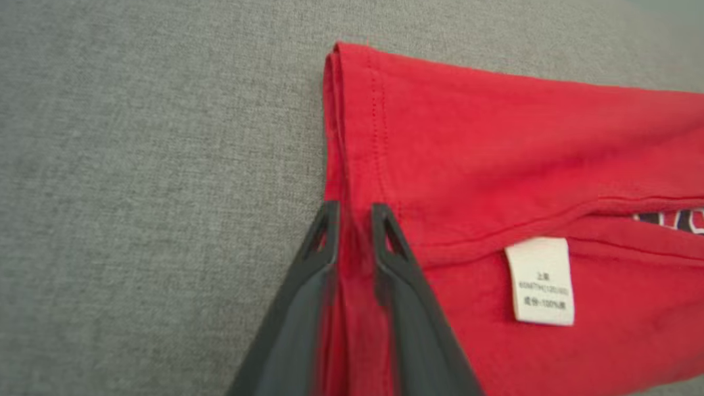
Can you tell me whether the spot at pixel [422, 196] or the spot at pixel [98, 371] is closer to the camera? The spot at pixel [98, 371].
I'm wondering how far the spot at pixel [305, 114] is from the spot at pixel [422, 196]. 5.8 cm.
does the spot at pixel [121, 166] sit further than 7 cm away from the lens Yes.
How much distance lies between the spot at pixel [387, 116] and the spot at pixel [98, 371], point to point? 13.0 cm.
